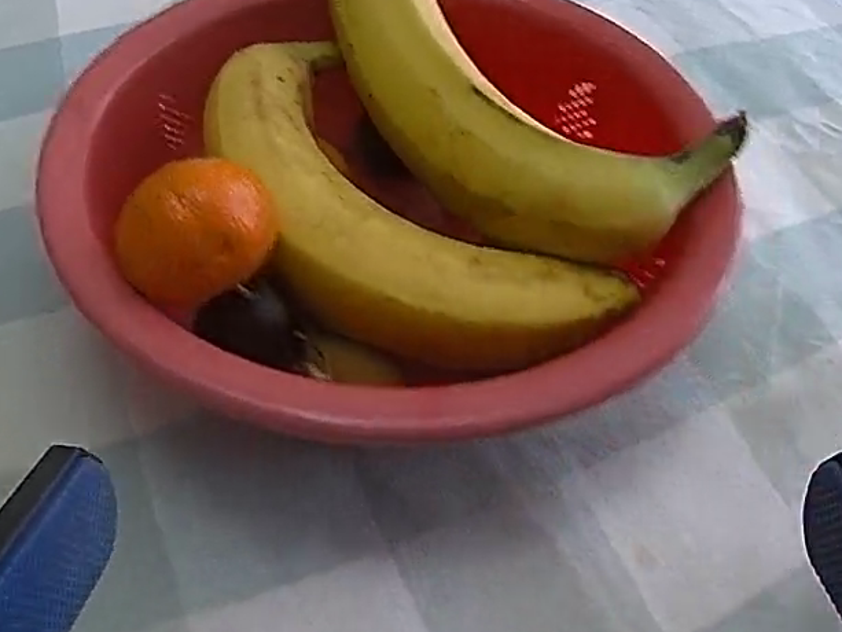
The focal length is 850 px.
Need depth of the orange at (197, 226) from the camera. 7.1 inches
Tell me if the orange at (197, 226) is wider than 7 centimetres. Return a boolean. false
